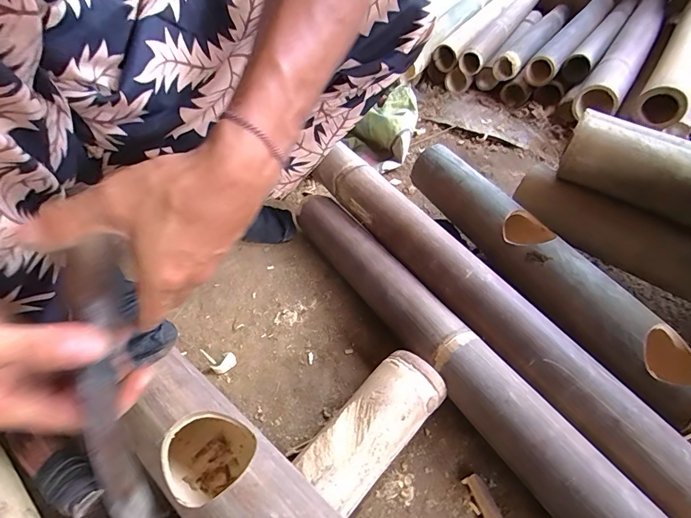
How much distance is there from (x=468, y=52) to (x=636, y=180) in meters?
0.550

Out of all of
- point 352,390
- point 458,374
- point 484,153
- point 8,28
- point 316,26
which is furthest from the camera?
point 484,153

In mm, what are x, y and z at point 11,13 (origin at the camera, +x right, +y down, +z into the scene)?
(-147, -108, 184)

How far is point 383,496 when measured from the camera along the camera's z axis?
37.3 cm

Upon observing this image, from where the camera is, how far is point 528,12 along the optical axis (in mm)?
1142

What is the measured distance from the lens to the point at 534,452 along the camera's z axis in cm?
34.1

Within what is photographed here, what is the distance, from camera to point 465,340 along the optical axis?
1.362 feet

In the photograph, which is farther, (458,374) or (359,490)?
(458,374)

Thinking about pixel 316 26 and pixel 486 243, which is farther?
pixel 486 243

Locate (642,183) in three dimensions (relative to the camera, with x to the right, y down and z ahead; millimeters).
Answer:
(352, -88, 466)

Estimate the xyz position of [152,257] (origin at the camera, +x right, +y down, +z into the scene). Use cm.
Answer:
(-11.1, 0.0, 23.4)

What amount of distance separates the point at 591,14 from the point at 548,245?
0.806 m

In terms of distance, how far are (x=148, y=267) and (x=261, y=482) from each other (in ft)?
0.557

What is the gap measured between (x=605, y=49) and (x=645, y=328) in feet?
2.283

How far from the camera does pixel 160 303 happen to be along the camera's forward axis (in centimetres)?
26.4

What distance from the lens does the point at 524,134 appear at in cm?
83.8

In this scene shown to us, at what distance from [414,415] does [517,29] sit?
116.6 centimetres

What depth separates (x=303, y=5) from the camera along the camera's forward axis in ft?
0.775

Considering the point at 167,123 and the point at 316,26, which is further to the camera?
the point at 167,123

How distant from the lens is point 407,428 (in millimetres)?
379

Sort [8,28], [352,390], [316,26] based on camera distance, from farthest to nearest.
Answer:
[352,390] > [316,26] > [8,28]

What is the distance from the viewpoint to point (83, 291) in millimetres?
251

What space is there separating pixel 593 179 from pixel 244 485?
511 millimetres
